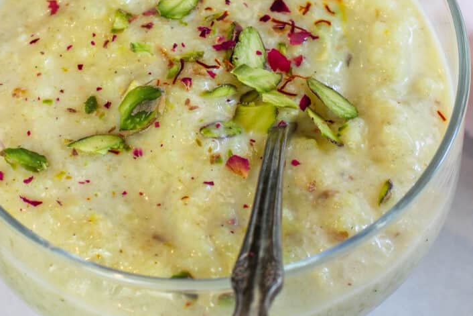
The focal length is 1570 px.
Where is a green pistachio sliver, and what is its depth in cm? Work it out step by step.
Position in the image: (98, 143)
Edges: (68, 145), (125, 143)
Size in the image = sqrt((125 - 68)^2 + (145 - 143)^2) = 57 px
Actual size ≈ 1.2 cm
Distance = focal length * actual size / size in the image = 1570 * 1.2 / 57 = 33.1 cm
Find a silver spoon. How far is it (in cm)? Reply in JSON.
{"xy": [254, 290], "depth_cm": 29.3}
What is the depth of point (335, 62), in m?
0.347
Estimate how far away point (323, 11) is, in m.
0.357
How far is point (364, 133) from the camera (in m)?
0.334
